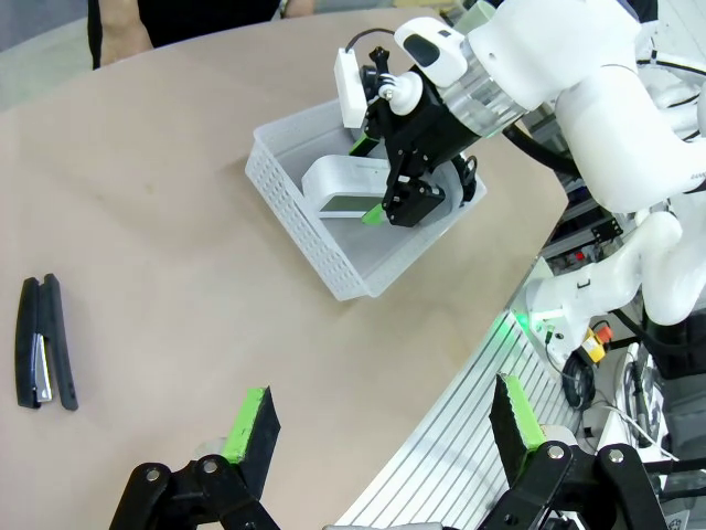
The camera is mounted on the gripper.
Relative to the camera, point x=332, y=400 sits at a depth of 16.8 in.
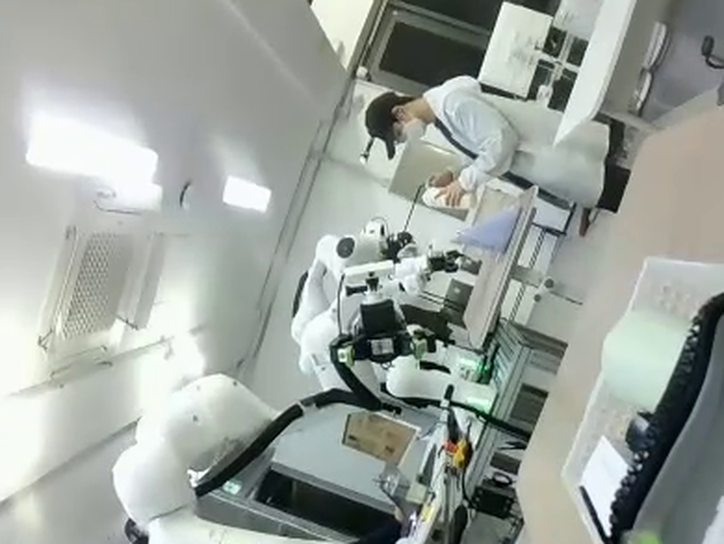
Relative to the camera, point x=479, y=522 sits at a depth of 93.4 in.
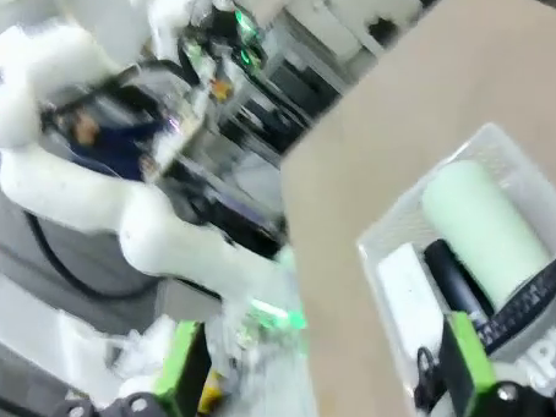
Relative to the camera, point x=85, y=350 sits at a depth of 41.9 in.
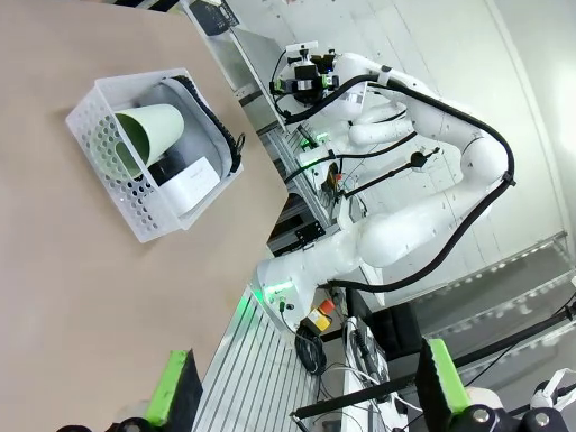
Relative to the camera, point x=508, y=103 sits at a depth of 102.6 in.
